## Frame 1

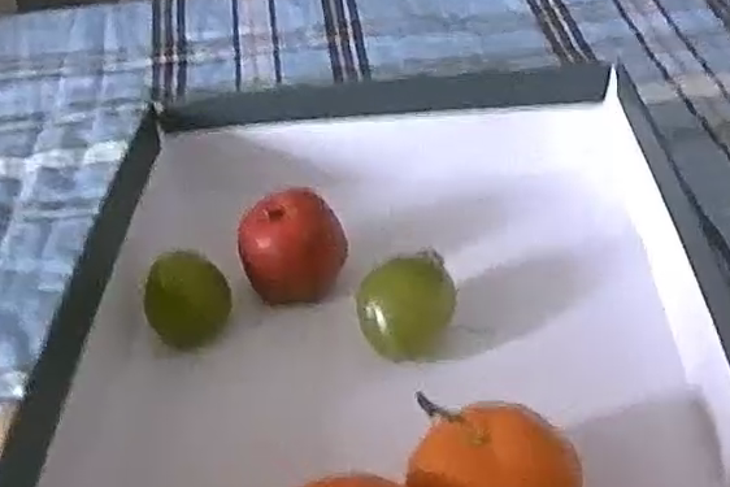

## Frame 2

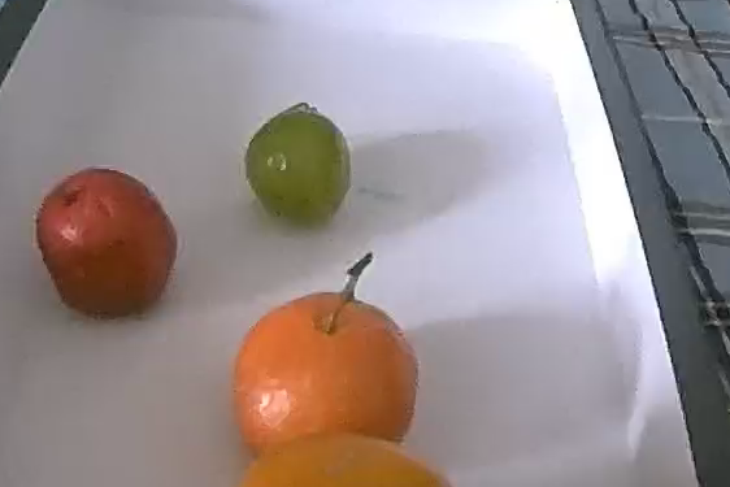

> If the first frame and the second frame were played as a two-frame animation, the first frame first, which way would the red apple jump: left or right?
Left.
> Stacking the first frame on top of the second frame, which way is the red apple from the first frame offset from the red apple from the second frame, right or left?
Right.
